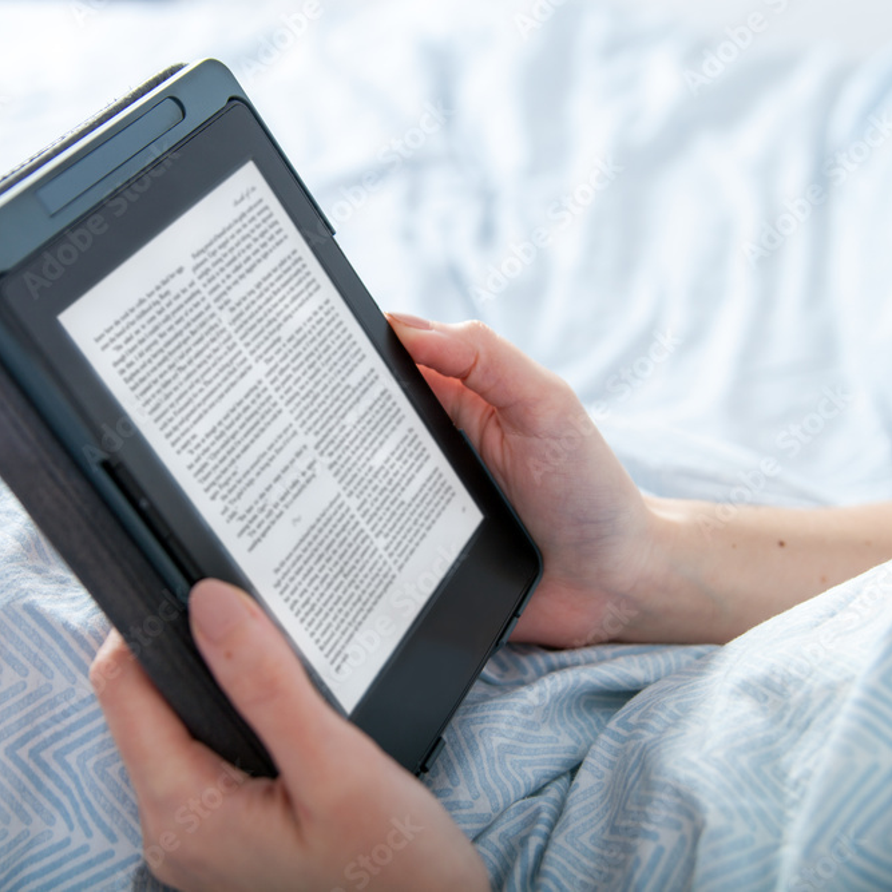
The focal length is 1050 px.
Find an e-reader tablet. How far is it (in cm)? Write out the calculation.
Location: (222, 413)
Opposite edges: (24, 167), (458, 702)
Apparent span = sqrt((458 - 24)^2 + (702 - 167)^2) = 689 px
Real span: about 17.5 cm
Depth = focal length * real span / apparent span = 1050 * 17.5 / 689 = 26.7 cm
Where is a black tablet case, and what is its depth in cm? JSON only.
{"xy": [59, 472], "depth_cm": 23.4}
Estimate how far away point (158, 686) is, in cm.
25.7
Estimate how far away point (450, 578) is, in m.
0.31
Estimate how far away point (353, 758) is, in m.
0.25
